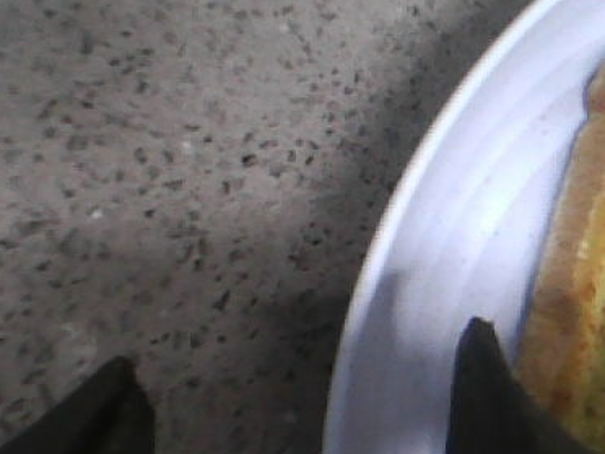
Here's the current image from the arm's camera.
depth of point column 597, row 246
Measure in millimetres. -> Roughly 143 millimetres
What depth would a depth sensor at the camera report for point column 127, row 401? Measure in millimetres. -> Roughly 107 millimetres
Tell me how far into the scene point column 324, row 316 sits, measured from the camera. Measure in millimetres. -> Roughly 156 millimetres
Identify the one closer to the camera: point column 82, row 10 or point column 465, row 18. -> Point column 82, row 10
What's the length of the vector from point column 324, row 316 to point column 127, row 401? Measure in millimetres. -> Roughly 57 millimetres
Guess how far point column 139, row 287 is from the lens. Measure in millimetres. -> Roughly 146 millimetres
